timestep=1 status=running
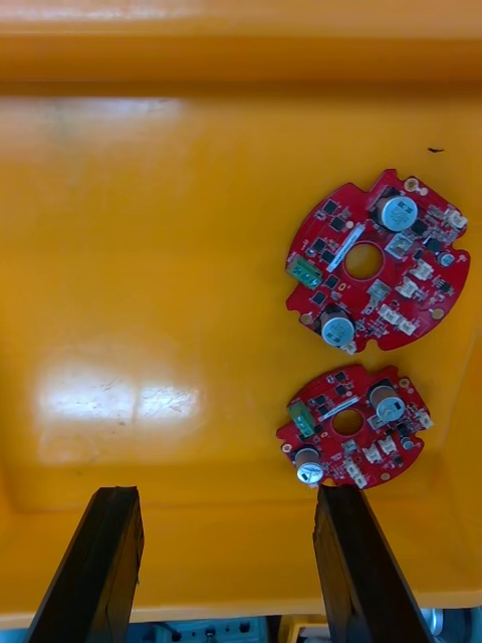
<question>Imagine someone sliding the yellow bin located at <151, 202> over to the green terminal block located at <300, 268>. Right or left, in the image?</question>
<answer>Right</answer>
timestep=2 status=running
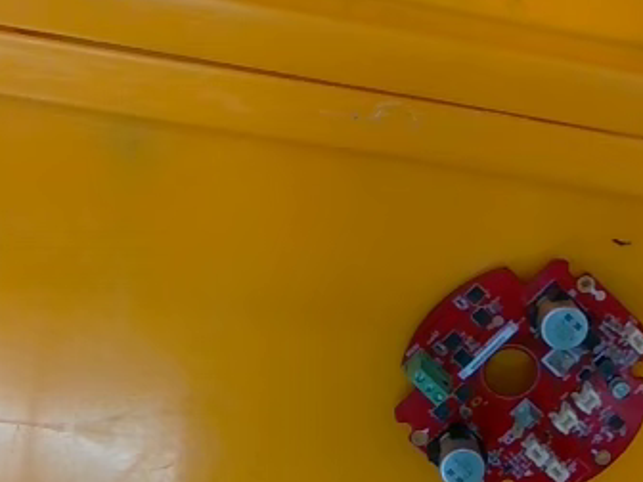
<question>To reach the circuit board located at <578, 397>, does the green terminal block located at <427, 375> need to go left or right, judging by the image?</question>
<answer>Right</answer>
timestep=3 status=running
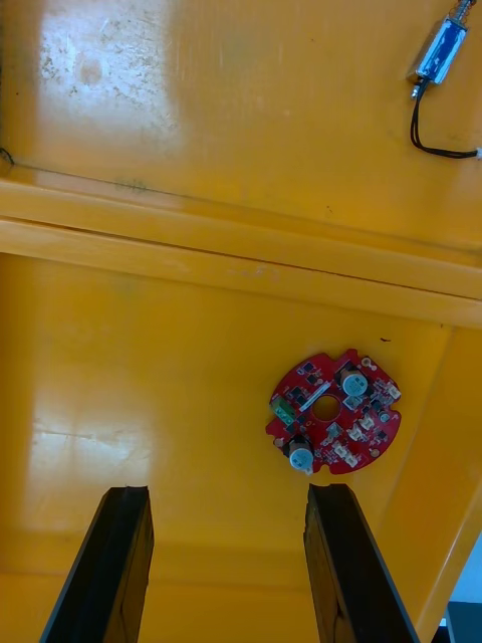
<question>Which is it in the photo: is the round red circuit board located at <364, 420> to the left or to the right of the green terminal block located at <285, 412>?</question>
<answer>Right</answer>
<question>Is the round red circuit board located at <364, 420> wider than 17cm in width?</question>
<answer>No</answer>
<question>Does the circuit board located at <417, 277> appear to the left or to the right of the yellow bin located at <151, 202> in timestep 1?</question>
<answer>Right</answer>
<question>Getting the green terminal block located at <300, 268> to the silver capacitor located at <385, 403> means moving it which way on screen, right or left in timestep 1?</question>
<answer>Right</answer>
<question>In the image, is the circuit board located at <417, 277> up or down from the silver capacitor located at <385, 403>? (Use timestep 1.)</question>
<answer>Up</answer>
